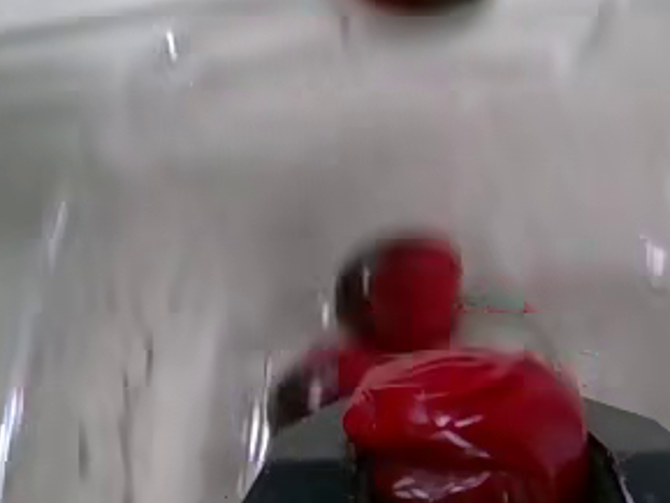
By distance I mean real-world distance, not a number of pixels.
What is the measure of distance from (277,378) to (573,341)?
0.075 m

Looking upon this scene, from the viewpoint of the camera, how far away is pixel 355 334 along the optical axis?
0.725 feet

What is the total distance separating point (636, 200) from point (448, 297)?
7.0cm

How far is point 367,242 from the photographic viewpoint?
250 millimetres

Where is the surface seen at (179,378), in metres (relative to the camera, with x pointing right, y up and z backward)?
(-0.039, -0.033, -0.229)

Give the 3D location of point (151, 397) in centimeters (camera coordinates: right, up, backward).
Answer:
(-4.6, -3.7, -22.6)

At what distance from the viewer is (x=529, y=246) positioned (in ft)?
0.800

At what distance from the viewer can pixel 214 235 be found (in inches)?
10.03

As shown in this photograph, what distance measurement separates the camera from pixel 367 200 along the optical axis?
0.850 ft

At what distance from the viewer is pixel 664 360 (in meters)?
0.218

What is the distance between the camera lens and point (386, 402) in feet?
0.254

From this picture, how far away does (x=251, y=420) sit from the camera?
0.221 metres

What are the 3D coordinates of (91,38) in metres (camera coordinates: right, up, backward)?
(-0.078, 0.068, -0.303)

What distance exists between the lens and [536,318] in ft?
0.748

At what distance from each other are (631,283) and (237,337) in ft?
0.338
